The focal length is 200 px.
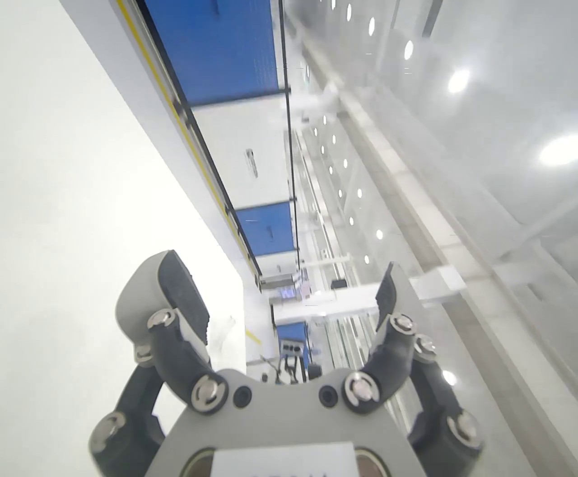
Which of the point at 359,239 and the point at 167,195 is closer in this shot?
the point at 167,195

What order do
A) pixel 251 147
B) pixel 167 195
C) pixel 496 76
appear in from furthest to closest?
1. pixel 496 76
2. pixel 251 147
3. pixel 167 195

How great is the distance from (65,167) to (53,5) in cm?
17.2

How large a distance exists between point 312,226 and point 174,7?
4463mm

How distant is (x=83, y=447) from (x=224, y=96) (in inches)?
64.68

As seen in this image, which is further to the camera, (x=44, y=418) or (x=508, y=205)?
(x=508, y=205)

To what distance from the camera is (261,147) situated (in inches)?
65.53

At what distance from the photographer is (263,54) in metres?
1.179

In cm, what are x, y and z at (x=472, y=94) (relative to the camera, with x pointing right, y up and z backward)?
(243.8, 188.7, -258.3)

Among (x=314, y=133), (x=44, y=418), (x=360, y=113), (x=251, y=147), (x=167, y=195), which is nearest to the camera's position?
(x=44, y=418)

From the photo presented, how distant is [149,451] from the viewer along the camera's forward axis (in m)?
0.061

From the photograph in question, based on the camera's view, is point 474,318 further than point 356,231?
No

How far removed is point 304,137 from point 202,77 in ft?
16.391

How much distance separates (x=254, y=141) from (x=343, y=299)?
108.83 inches

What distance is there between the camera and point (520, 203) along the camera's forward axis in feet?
7.823

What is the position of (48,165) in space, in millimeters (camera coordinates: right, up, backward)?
(-228, 74, -197)

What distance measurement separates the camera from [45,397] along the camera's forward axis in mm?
178

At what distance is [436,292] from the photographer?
2820 mm

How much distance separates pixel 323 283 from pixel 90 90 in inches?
182.70

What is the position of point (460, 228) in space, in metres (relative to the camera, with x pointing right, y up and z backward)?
(2.740, 0.190, -3.090)

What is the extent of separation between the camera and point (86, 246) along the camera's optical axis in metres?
0.228

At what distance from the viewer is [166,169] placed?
16.20 inches

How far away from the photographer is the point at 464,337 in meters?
2.893
